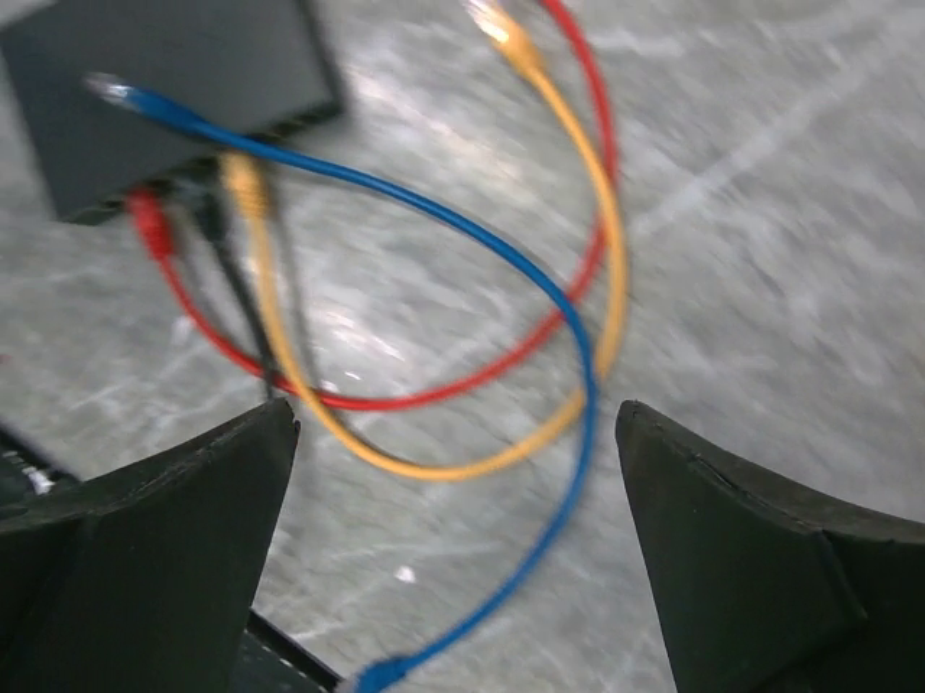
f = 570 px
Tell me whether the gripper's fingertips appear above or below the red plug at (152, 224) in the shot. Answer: below
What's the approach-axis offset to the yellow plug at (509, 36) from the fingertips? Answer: 7.0 inches
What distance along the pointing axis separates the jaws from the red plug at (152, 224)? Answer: 5.7 inches
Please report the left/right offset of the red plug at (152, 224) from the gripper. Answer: left by 6.2 inches
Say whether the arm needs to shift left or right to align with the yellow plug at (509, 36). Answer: right
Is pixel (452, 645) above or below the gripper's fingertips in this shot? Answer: below
